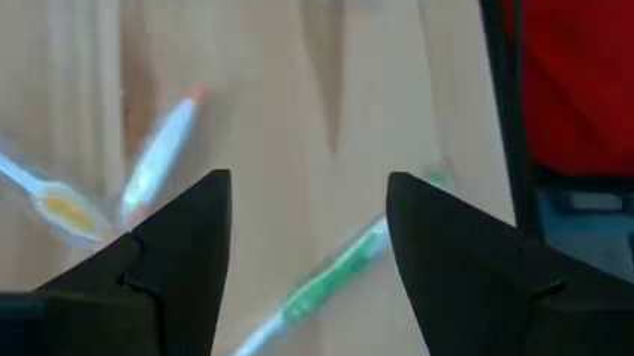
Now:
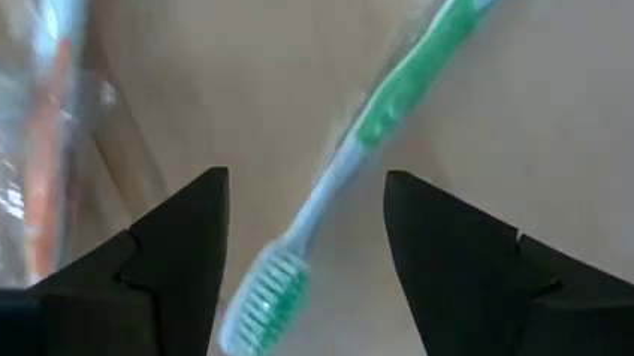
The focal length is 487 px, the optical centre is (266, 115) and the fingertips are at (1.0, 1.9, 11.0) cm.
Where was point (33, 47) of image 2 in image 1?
[121, 203]
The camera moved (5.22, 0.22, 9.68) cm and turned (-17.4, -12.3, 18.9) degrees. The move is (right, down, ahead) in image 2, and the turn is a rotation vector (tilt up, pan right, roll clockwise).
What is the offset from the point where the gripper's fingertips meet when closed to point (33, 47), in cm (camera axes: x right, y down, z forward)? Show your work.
Same point in image 1: (121, 203)
Lens distortion: small
Without the rotation = (121, 203) rotated by (17.4, 12.3, -18.9) degrees = (240, 79)
Parallax in x = 240 - 33 = 207 px
Pixels from centre = 240 - 266 = -26 px
Depth = (focal length · move right - pixels from centre · move ahead) / parallax = (487 · 5.22 - (-26) · 9.68) / 207 = (2542.14 - (-251.68)) / 207 = 2793.82 / 207 = 13.5 cm
Right of the camera = (x - centre x) · depth / focal length = (33 - 266) · 13.5 / 487 = -6.5 cm
Down from the camera = (y - centre y) · depth / focal length = (47 - 115) · 13.5 / 487 = -1.9 cm
From the fingertips = (right, down, depth) - fingertips = (-6.5, -1.9, 13.5) - (1.0, 1.9, 11.0) = (-7.5, -3.8, 2.5) cm
Between the fingers? no
